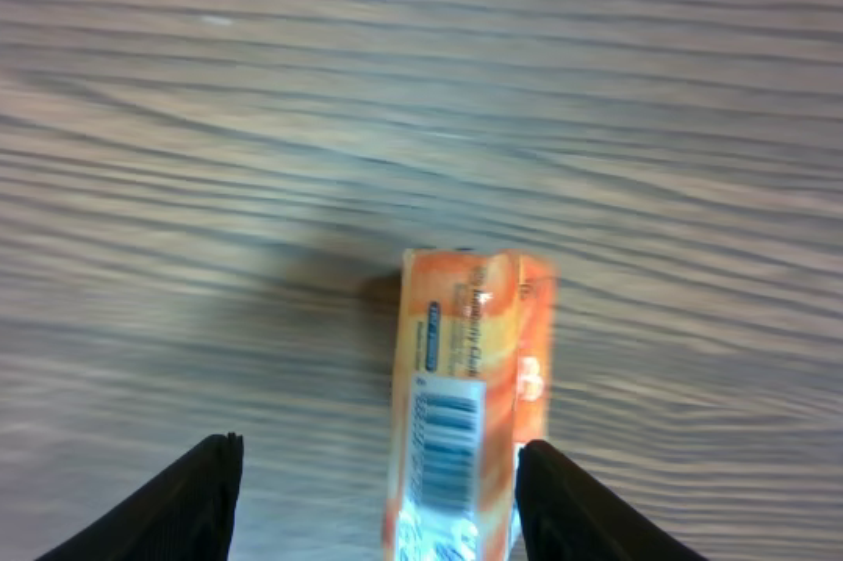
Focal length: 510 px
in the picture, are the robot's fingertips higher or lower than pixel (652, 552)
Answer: In the picture, the robot's fingertips appear higher than pixel (652, 552).
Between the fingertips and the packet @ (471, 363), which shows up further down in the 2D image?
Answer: In the 2D image, the fingertips appear further down.
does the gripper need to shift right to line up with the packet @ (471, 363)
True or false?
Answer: True.
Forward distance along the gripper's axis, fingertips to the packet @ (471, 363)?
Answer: 0.9 centimeters more.
